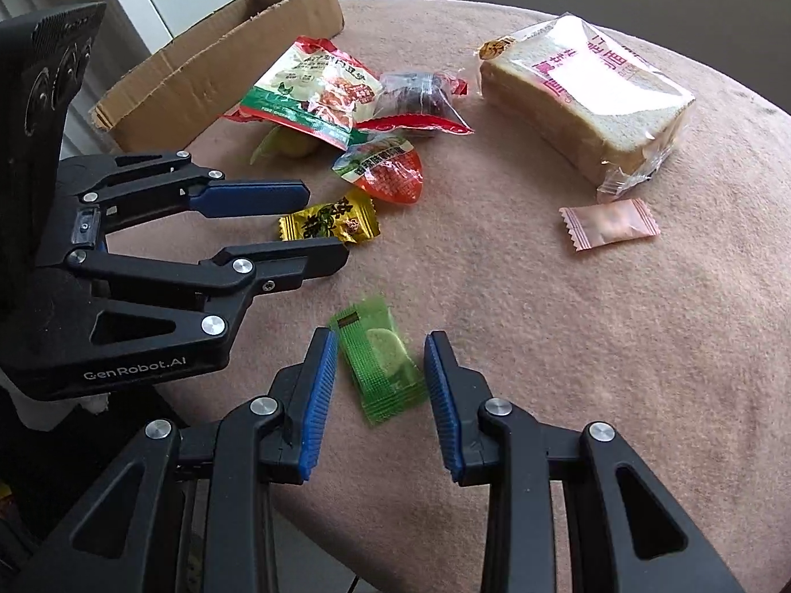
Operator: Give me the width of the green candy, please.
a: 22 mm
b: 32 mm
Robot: a: 22 mm
